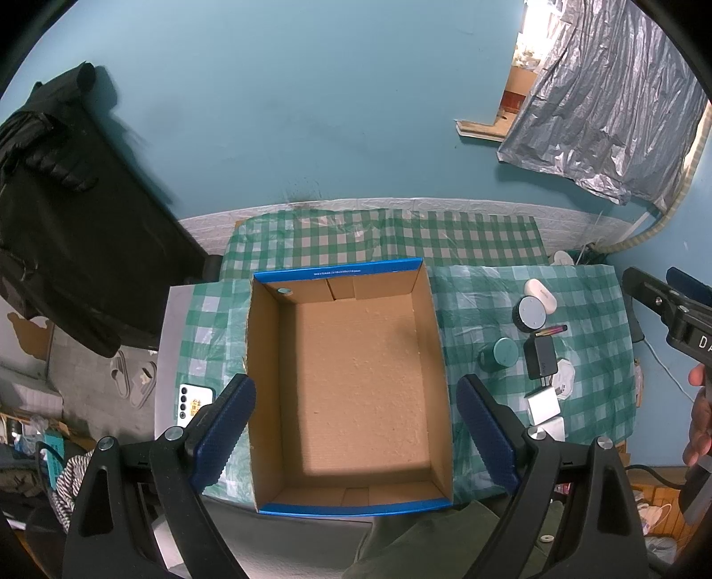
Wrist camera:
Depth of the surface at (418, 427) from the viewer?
The surface at (418, 427) sits 0.364 m from the camera.
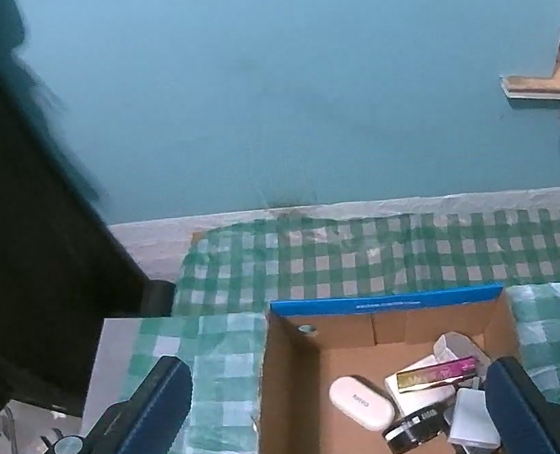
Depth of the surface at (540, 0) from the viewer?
The surface at (540, 0) sits 0.522 m from the camera.
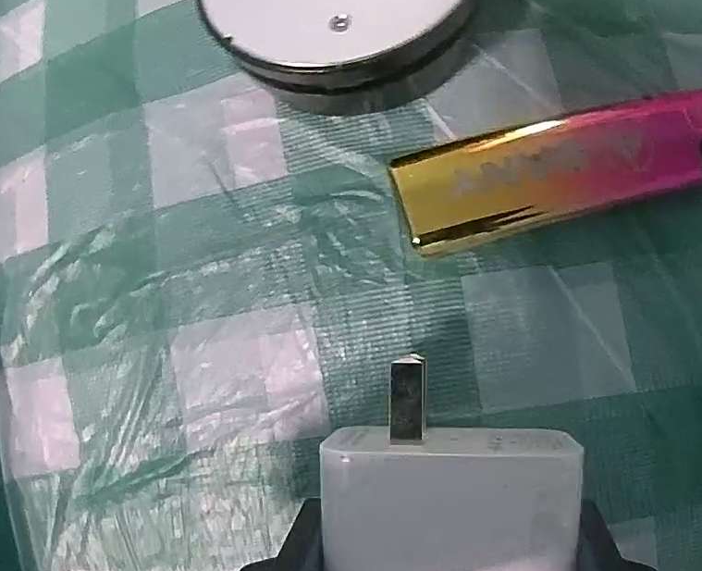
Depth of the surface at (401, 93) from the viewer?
The surface at (401, 93) sits 0.118 m from the camera.
